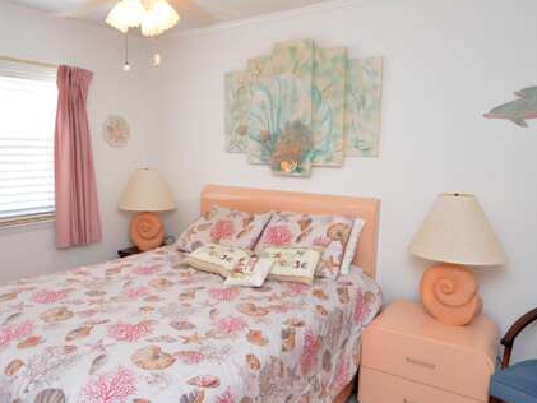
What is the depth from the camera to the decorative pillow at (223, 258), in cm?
294.2
